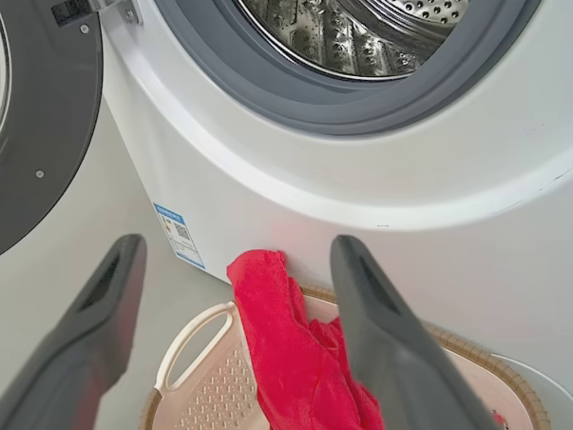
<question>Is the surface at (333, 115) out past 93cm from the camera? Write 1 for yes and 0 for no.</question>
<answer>0</answer>
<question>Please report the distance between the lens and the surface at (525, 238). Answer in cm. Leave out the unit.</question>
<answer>31.9</answer>
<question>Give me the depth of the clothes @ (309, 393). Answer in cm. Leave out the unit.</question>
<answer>38.9</answer>
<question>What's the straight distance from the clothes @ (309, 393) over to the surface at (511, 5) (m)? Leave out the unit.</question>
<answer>0.305</answer>
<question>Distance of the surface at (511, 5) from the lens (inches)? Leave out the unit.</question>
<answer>9.9</answer>
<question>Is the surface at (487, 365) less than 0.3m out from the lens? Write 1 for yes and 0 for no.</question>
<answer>0</answer>
